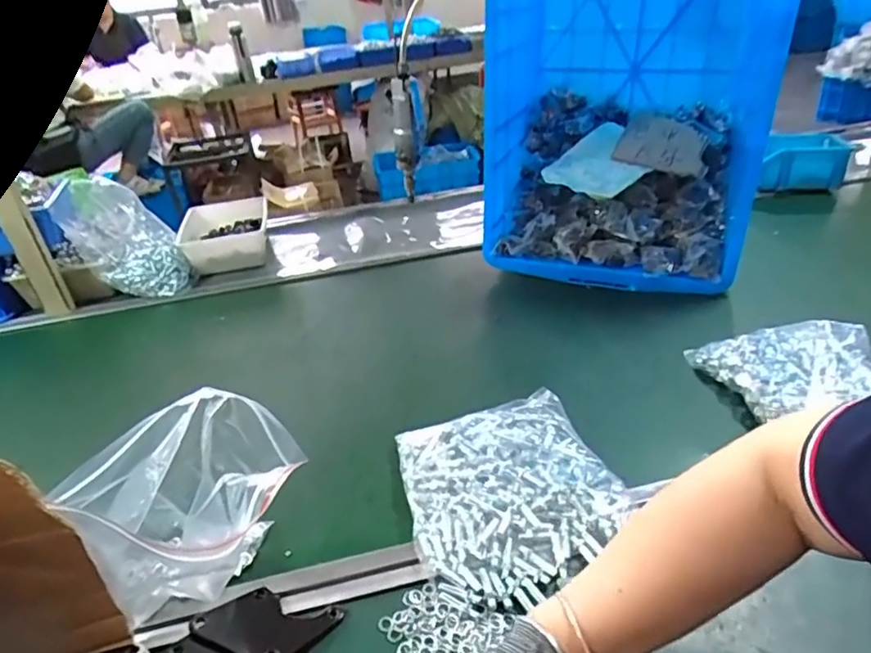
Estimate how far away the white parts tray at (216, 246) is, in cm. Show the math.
Edges: (176, 236), (266, 236)
Physical span ≈ 17.5 cm
Apparent span = 266 - 176 = 90 px
Focal length ≈ 590 px
Distance = focal length * physical span / apparent span = 590 * 17.5 / 90 = 114.7 cm
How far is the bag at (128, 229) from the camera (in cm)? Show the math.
Edges: (64, 181), (177, 294)
Physical span ≈ 28.3 cm
Apparent span = sqrt((177 - 64)^2 + (294 - 181)^2) = 160 px
Distance = focal length * physical span / apparent span = 590 * 28.3 / 160 = 104.4 cm
